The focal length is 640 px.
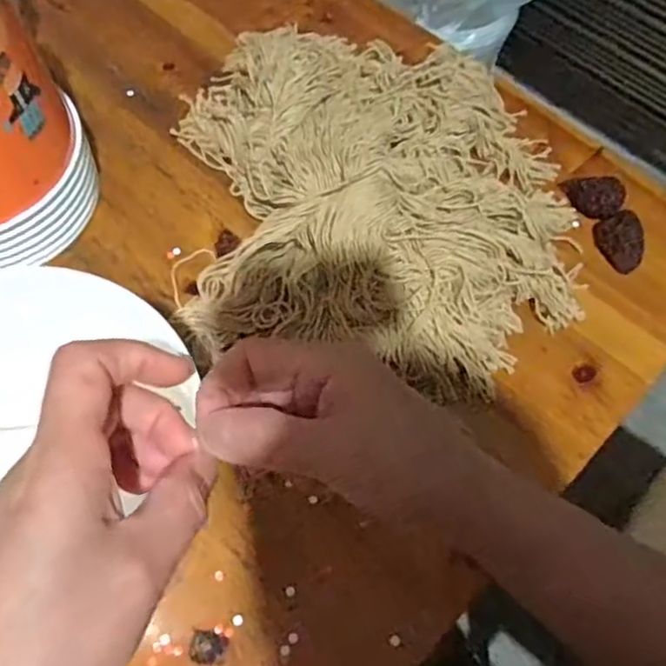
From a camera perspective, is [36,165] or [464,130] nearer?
[36,165]

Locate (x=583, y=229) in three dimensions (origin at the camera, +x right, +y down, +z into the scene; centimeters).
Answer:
(19.0, -7.9, 48.4)

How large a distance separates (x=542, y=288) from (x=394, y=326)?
0.412ft

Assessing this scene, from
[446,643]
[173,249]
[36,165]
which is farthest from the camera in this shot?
[173,249]

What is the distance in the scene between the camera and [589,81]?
5.059 feet

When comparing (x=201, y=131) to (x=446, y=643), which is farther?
(x=201, y=131)

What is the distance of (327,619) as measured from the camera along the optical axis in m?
0.353

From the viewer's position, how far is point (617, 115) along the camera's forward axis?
1.539 m

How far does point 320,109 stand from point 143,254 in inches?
6.61

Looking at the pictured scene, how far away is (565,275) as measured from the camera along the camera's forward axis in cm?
46.1

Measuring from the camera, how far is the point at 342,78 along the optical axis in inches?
19.31

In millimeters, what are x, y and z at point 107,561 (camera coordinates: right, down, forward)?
(-68, 68, 192)

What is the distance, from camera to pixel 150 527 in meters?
0.206

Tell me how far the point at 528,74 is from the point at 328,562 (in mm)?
1595

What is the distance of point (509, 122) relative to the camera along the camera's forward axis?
1.753 feet

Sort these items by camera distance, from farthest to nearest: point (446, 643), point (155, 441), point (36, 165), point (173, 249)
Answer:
point (173, 249) > point (36, 165) > point (446, 643) > point (155, 441)

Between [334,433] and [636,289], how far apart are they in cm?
31.3

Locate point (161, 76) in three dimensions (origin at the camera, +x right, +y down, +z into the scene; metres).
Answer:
(-0.146, -0.218, 0.544)

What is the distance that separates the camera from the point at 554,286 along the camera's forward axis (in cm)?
45.3

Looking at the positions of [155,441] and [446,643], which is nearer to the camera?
[155,441]

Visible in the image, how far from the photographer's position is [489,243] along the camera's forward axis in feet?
1.373

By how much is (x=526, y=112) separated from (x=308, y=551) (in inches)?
15.91
